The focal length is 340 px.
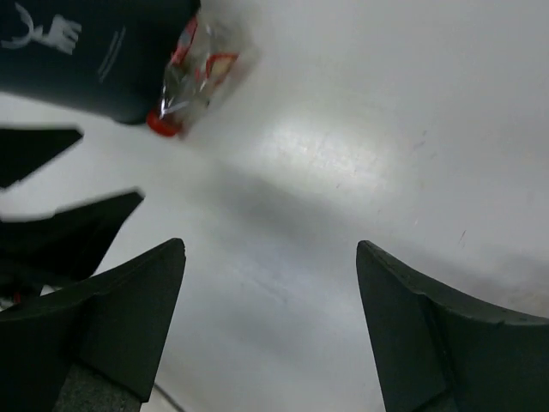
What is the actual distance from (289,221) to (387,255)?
0.786 feet

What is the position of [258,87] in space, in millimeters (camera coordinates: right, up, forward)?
(-26, 129, 373)

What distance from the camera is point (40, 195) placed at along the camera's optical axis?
1.978 feet

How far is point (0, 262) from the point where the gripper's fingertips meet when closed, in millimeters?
150

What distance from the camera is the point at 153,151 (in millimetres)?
457

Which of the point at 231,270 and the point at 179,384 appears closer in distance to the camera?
the point at 231,270

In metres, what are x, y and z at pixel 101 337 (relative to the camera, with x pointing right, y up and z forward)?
(-0.045, -0.034, 0.083)

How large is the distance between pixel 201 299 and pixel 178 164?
0.567 ft

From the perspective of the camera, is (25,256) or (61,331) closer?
(61,331)

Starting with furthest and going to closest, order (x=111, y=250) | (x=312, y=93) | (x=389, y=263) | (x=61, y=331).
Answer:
(x=111, y=250)
(x=312, y=93)
(x=389, y=263)
(x=61, y=331)

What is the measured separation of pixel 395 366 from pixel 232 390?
358 millimetres

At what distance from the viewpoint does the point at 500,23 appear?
10.40 inches

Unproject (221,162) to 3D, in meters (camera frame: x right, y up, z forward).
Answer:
(-0.072, 0.048, 0.400)

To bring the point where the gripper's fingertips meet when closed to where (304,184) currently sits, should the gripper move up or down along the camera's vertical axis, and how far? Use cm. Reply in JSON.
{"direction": "up", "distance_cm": 3.9}

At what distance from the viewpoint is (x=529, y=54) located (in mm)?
255

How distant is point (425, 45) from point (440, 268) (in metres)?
0.19

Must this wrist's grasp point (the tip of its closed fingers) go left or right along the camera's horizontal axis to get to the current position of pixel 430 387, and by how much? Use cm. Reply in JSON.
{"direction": "right", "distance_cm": 3.9}

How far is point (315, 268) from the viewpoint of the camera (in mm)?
343

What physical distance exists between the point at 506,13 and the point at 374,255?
26.3 centimetres

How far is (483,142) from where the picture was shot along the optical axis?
270 mm

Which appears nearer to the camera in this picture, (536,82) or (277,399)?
(536,82)

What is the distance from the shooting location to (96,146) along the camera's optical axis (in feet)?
1.70

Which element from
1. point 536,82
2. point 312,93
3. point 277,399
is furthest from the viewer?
point 277,399

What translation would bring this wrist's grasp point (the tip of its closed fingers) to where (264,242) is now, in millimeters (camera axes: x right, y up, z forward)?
(-14, -24, 223)

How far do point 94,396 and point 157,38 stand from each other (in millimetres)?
380

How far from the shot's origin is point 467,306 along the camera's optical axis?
7.5 centimetres

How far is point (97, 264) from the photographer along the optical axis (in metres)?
0.25
